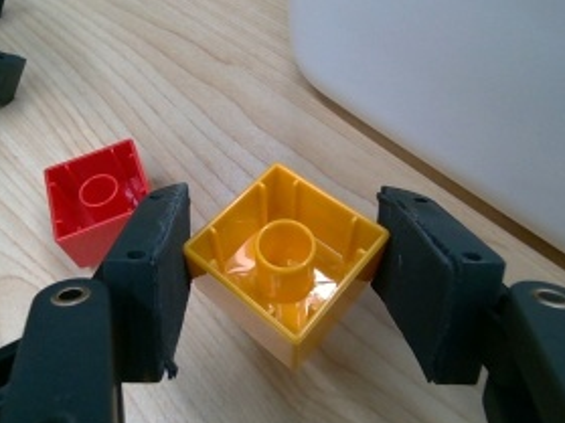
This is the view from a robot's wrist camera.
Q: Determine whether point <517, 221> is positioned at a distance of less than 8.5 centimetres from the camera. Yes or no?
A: no
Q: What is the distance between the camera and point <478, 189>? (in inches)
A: 5.6 inches
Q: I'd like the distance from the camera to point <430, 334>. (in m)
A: 0.083 metres
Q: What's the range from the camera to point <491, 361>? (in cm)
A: 7.8 centimetres
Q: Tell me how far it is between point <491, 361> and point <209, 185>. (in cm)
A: 11.3 centimetres
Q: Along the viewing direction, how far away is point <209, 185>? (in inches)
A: 6.5 inches
